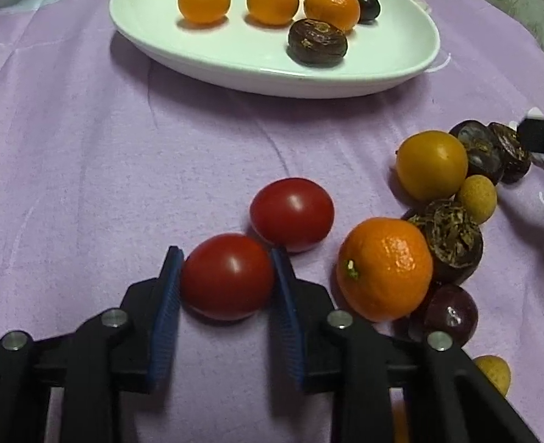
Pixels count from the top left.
Query: Camera distance of the orange near <385, 268> in cm? Round it.
Result: around 11 centimetres
Query: What's the 3D distance the tomato near <227, 277> to the orange near <385, 268> in cm? Round it.
Result: around 5 centimetres
Query: Can you see whether the tomato near <227, 277> or the cloth near <6, 178> is farther from the camera?
Result: the cloth
Query: Work out how far the point at <469, 315> is from the camera's viewpoint. Measure in cm. Round it.
Result: around 11 centimetres
Query: how far away is the point at <442, 344> from the camera in this shot
Measure in cm. Round it.
Result: around 7 centimetres
Query: At what distance from the camera does the point at <254, 138> appear in cm? Round it.
Result: around 17 centimetres
